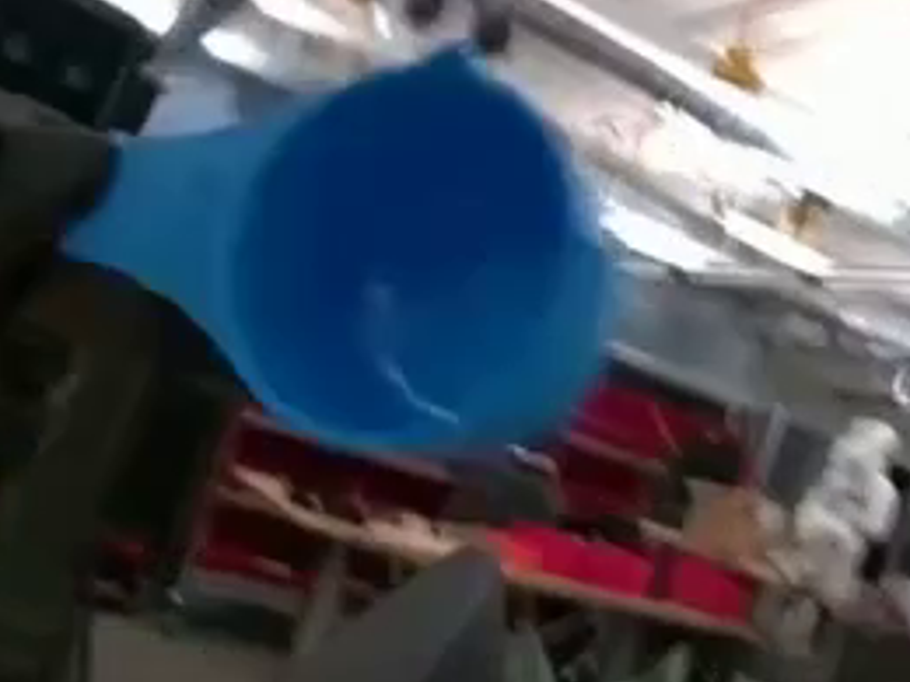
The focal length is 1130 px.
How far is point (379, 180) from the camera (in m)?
0.229
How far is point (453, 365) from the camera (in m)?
0.223
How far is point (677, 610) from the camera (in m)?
3.713
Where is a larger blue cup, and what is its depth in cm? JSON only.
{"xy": [362, 232], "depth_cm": 23.2}
